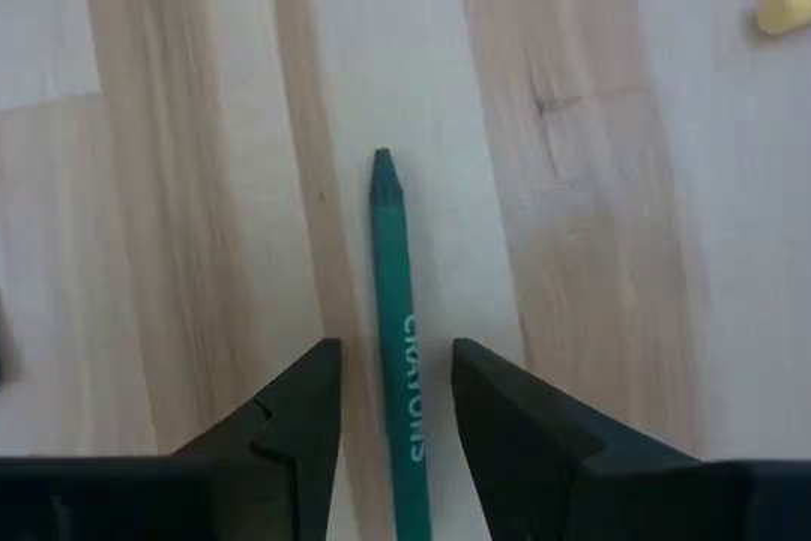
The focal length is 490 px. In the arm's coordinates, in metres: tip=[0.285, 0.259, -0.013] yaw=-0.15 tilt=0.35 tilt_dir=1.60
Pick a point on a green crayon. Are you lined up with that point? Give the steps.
Green crayon: pixel (398, 346)
Spot straight below the gripper: (400, 356)
Offset right in the image ≈ 0.000 m
Offset up in the image ≈ 0.002 m
Image right, in the arm's axes = (cos(yaw), sin(yaw)) = (cos(-0.15), sin(-0.15)) = (0.989, -0.149)
Image up, in the arm's axes = (-sin(yaw), cos(yaw)) = (0.149, 0.989)
Move = offset right × image right + offset up × image up = 0.000 × (0.989, -0.149) + 0.002 × (0.149, 0.989) = (0.000, 0.002) m
Goal = tip + move = (0.285, 0.259) + (0.000, 0.002) = (0.285, 0.261) m
Length of the move = √(0.000² + 0.002²) = 0.002 m
Lined up (within 0.02 m)? 0.002 < 0.02, so yes
